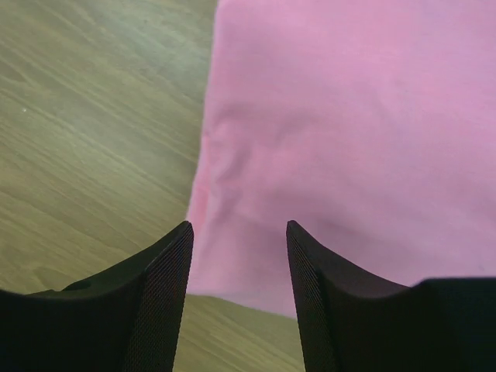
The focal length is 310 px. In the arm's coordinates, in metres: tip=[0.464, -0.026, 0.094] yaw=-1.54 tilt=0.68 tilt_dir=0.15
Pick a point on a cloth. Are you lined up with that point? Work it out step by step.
Cloth: at (350, 122)
Where the gripper would land if it went straight down: (252, 195)
Gap right in the picture ≈ 0.067 m
Gap up in the picture ≈ 0.050 m
Picture right, in the arm's axes = (cos(yaw), sin(yaw)) = (cos(-1.54), sin(-1.54)) = (0.031, -1.000)
Picture up, in the arm's axes = (-sin(yaw), cos(yaw)) = (1.000, 0.031)
Move = gap right × picture right + gap up × picture up = 0.067 × (0.031, -1.000) + 0.050 × (1.000, 0.031) = (0.052, -0.065) m
Target = tip + move = (0.464, -0.026) + (0.052, -0.065) = (0.516, -0.091) m
Distance to move = √(0.052² + (-0.065)²) = 0.083 m
Lined up (within 0.02 m)? 0.083 ≥ 0.02, so no
